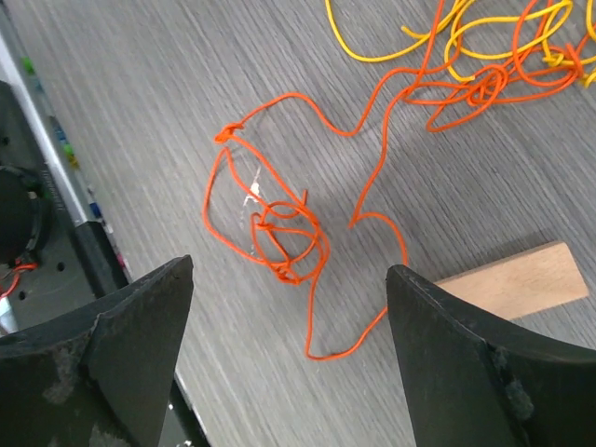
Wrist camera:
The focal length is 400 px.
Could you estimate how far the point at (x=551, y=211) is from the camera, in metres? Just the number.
0.18

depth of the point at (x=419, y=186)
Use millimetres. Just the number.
203

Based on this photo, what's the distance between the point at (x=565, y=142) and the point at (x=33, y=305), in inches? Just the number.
13

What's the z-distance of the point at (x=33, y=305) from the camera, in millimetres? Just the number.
264

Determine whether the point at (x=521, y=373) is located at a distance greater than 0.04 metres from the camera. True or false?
true

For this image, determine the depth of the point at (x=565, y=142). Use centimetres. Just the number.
18

